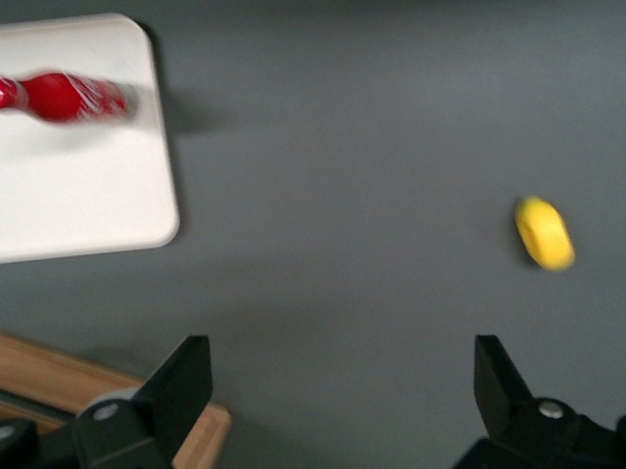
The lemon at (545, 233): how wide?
5.3 cm wide.
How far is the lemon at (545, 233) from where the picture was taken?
It's 48.9 cm away.
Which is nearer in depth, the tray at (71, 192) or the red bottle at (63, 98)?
Pretty sure it's the red bottle.
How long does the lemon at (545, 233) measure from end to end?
close to 8.9 cm
